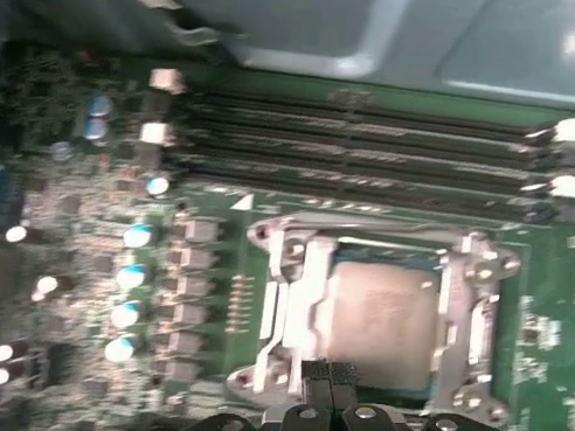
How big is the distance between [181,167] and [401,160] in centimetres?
8.4

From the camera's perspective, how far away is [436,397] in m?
0.166

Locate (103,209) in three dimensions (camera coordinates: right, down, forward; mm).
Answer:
(-71, -2, 181)

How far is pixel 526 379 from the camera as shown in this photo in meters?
0.172

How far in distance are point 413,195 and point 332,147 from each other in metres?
0.036

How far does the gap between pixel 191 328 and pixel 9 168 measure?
9.5 centimetres

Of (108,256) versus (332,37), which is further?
(108,256)

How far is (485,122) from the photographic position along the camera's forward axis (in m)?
0.177

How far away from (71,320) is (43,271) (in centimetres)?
2.2

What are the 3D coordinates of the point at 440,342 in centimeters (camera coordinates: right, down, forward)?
(5.6, 4.6, 16.7)

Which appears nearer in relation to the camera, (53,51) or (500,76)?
(500,76)

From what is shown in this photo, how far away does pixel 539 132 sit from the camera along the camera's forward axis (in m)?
0.171

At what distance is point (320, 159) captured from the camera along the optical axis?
17.9 cm

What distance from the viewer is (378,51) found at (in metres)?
0.159

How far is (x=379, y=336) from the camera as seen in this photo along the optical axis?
167 mm

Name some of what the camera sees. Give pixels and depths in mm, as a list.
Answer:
- metal socket bracket (471, 305): 169 mm
- cpu (383, 310): 168 mm

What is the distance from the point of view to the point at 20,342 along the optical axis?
17.4cm
